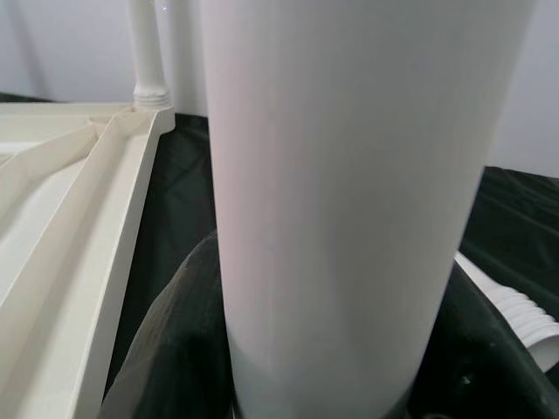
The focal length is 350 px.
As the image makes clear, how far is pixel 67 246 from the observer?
0.849ft

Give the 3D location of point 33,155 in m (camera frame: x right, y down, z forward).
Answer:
(-0.233, -0.047, 0.337)

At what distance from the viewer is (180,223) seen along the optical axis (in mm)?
292

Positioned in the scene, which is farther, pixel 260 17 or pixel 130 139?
pixel 130 139

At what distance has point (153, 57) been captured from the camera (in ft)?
1.480

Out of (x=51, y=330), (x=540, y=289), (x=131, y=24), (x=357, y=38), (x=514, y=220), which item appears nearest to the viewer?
(x=357, y=38)

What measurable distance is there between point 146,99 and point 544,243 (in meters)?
0.463

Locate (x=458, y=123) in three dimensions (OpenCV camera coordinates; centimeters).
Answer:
(2.6, -1.1, 5.0)

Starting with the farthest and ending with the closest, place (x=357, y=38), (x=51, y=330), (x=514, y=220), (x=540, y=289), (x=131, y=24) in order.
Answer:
(x=131, y=24) → (x=514, y=220) → (x=540, y=289) → (x=51, y=330) → (x=357, y=38)

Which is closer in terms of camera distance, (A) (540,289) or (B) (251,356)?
(B) (251,356)

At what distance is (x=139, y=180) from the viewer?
310 mm

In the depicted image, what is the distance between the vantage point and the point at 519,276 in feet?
0.869

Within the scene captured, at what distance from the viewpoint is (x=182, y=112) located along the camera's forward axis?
20.00 inches

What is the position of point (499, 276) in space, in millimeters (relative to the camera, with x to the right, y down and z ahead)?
(168, 54, 264)

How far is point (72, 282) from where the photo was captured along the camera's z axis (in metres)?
0.231

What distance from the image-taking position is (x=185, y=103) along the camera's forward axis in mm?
499

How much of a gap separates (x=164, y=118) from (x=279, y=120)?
44.0 centimetres

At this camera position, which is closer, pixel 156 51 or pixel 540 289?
pixel 540 289

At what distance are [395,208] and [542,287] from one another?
272mm

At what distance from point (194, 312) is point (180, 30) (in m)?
0.465

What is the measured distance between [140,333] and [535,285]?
0.292 m

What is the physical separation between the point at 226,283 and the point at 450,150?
40mm

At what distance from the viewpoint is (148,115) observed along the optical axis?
0.453 meters
